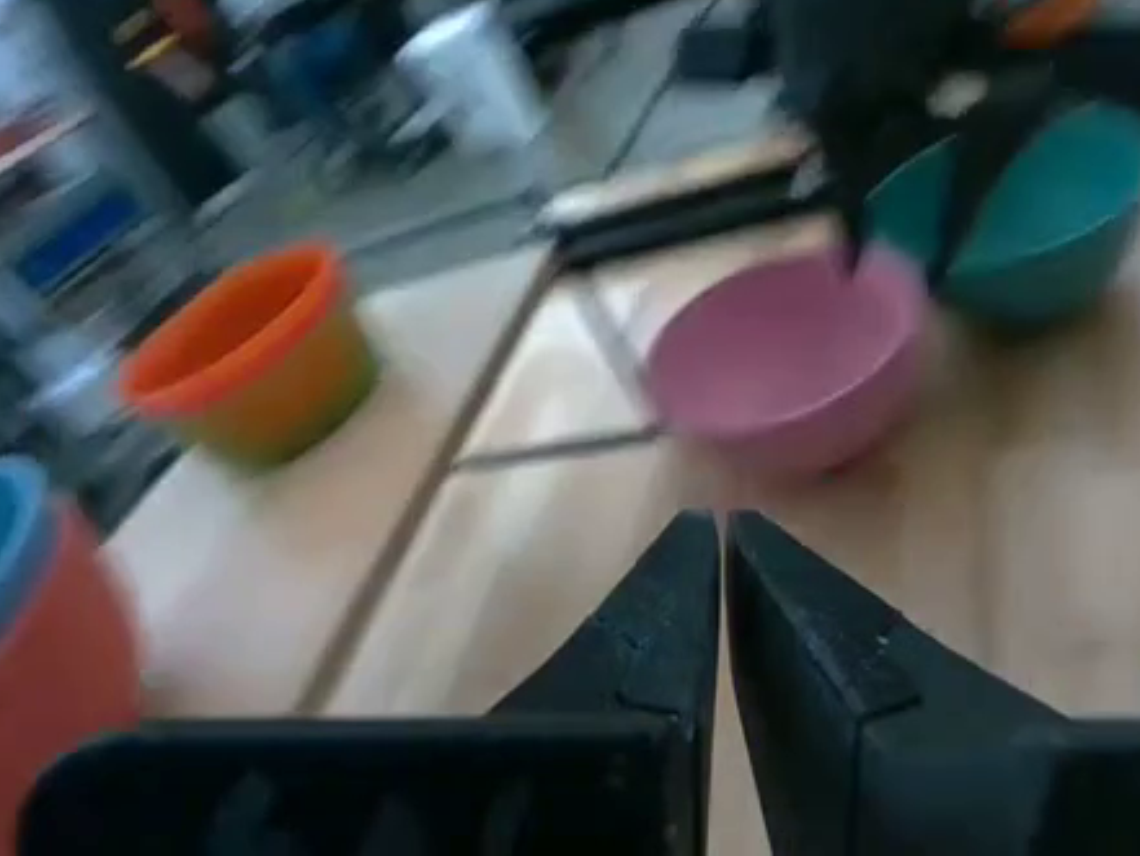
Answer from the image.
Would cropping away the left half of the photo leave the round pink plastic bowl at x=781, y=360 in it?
yes
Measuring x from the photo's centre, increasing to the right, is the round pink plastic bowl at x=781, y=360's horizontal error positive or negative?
positive
